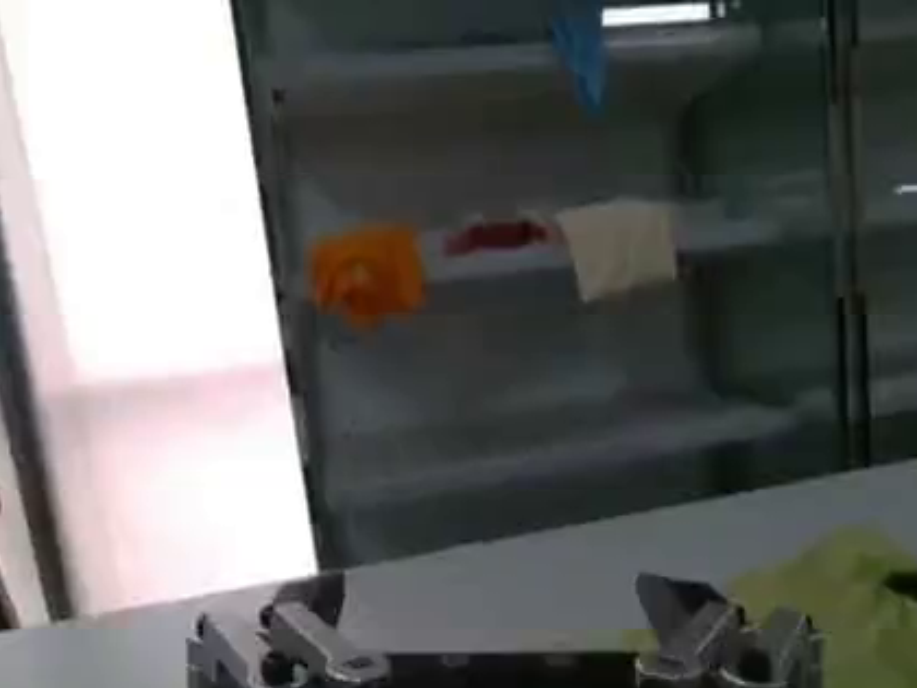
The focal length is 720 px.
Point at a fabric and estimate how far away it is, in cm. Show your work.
Location: (618, 234)
Edges: (573, 257), (671, 232)
Size in pixels = sqrt((671 - 573)^2 + (257 - 232)^2) = 101 px
Real size ≈ 18.6 cm
Distance = focal length * real size / size in pixels = 720 * 18.6 / 101 = 132.6 cm
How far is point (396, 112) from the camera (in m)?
1.410
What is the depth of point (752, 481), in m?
1.672
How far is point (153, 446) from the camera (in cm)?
174.6
